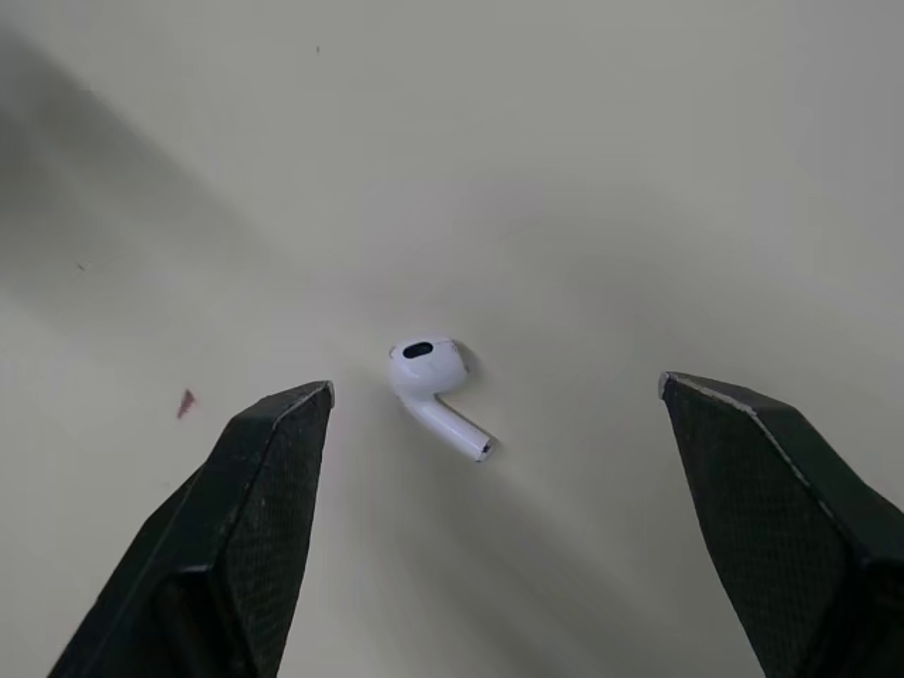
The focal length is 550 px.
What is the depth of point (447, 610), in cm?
12.4
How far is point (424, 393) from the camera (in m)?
0.13
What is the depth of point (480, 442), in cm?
13.1
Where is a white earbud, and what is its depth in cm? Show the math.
Pixel: (428, 367)
Edges: (414, 339), (457, 449)
Size in pixels = sqrt((457 - 414)^2 + (449 - 339)^2) = 118 px
Real size ≈ 2.8 cm
Depth = focal length * real size / size in pixels = 550 * 2.8 / 118 = 13.1 cm
